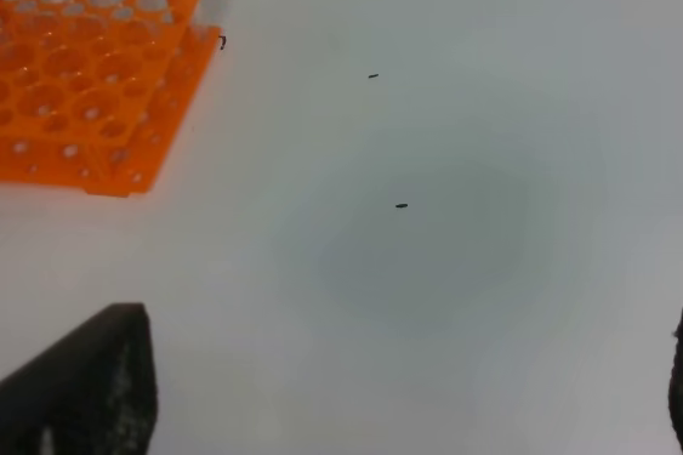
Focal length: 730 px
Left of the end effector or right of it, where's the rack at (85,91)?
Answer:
left
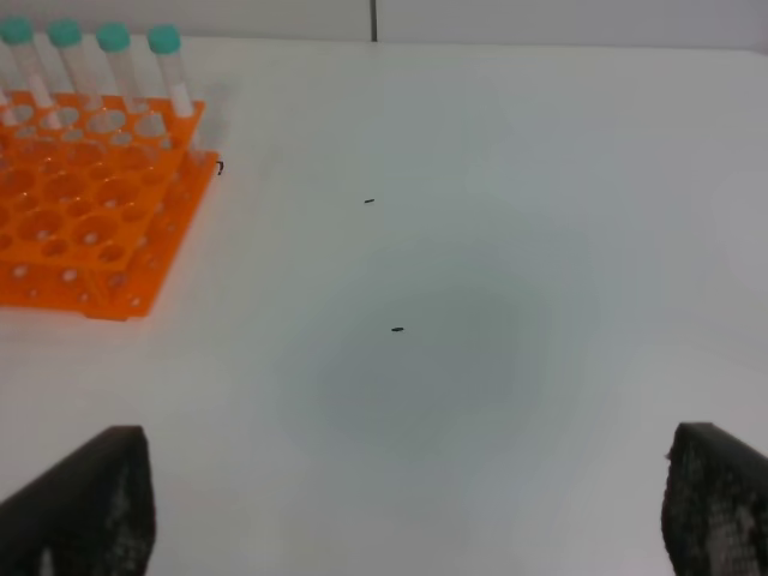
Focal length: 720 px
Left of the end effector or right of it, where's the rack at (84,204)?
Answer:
left
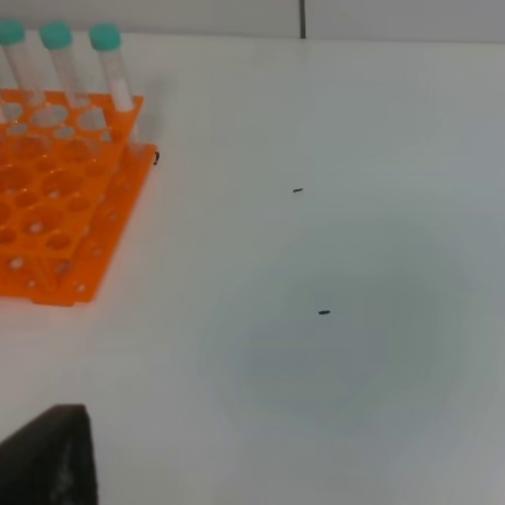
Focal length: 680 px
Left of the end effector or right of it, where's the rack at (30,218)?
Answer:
left
